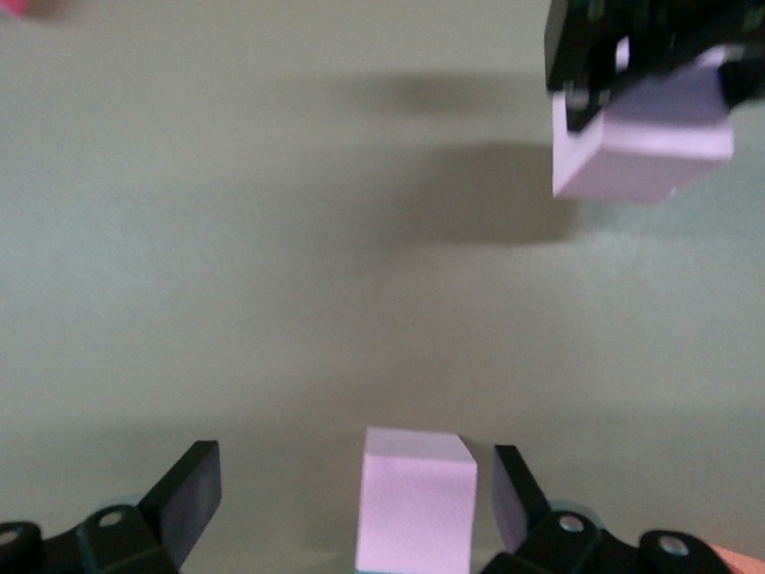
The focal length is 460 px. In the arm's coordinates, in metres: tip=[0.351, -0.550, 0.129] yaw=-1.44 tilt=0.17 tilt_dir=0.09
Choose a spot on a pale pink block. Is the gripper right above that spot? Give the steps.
Pale pink block: pixel (421, 475)
Going straight down, the gripper lands at: (370, 405)
Offset right in the image ≈ 0.027 m
Offset up in the image ≈ -0.023 m
Image right, in the arm's axes = (cos(yaw), sin(yaw)) = (cos(-1.44), sin(-1.44)) = (0.130, -0.991)
Image up, in the arm's axes = (-sin(yaw), cos(yaw)) = (0.991, 0.130)
Move = offset right * image right + offset up * image up = 0.027 * (0.130, -0.991) + (-0.023) * (0.991, 0.130) = (-0.019, -0.030) m
New position = tip + move = (0.351, -0.550) + (-0.019, -0.030) = (0.332, -0.580) m
Length of the move = sqrt((-0.019)^2 + (-0.030)^2) = 0.036 m
Lined up (within 0.02 m)? 0.036 >= 0.02, so no
